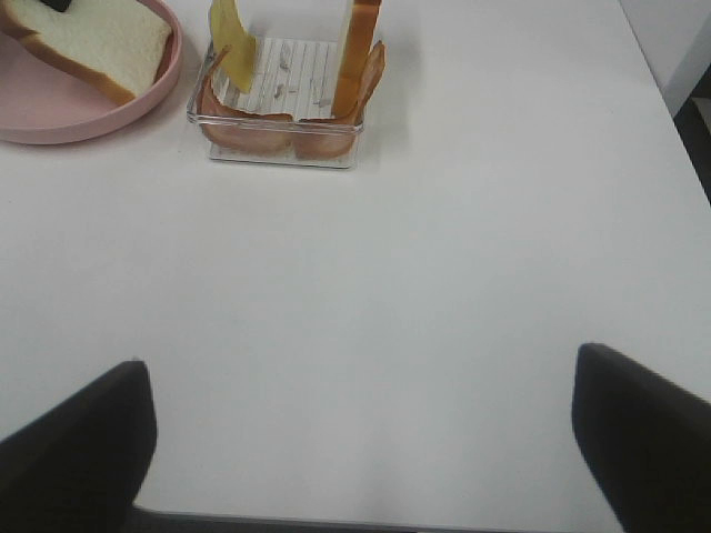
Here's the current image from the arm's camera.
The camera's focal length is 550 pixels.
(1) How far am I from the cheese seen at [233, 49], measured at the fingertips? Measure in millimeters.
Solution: 433
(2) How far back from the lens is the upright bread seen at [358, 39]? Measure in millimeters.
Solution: 418
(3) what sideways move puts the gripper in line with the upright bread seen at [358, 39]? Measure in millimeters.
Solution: right by 10
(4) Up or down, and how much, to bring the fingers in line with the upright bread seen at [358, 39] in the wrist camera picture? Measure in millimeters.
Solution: up by 68
